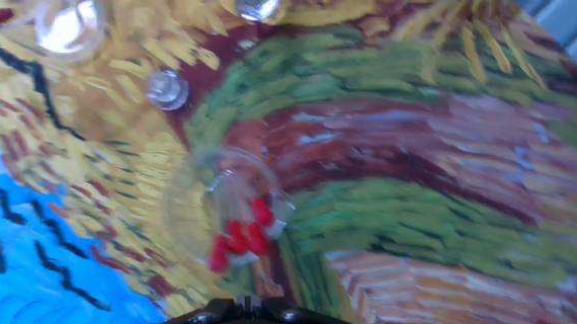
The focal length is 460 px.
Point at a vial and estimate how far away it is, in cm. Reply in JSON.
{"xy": [167, 90], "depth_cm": 43.3}
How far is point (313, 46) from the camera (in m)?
0.425
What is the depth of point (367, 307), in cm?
41.4
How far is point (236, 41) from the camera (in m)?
0.429
